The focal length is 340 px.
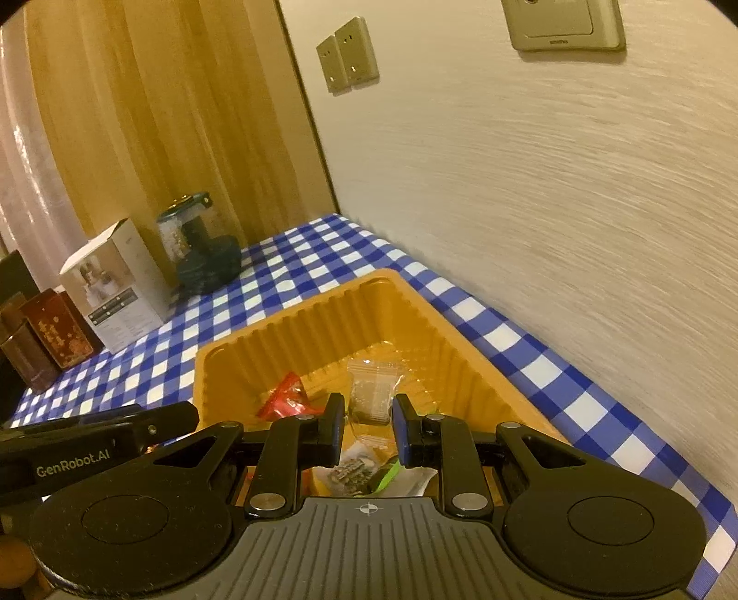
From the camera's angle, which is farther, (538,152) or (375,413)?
(538,152)

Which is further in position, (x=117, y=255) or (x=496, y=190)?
(x=117, y=255)

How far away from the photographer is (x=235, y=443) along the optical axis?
0.080 meters

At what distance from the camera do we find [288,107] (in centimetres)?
56.4

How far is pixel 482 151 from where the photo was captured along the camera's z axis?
0.257 m

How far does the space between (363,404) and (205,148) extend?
2.007 ft

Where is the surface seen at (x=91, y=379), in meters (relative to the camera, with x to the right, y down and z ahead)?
(-0.479, 0.105, 0.454)

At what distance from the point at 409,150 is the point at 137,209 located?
0.511 metres

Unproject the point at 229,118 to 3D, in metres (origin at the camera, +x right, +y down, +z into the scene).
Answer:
(-0.255, -0.373, 0.530)

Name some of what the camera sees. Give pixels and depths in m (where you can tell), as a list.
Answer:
- tray (295, 333): 0.328 m
- clear snack bag (371, 390)

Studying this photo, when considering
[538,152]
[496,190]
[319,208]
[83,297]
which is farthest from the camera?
[319,208]

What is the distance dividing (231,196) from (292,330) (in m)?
0.419

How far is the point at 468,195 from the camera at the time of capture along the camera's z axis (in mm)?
309

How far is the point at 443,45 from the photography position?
0.220 metres

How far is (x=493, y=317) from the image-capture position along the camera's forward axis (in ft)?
1.100

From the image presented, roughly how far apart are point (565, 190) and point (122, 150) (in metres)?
0.682

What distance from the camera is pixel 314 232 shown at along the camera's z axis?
0.648 meters

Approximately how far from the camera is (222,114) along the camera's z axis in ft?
1.702
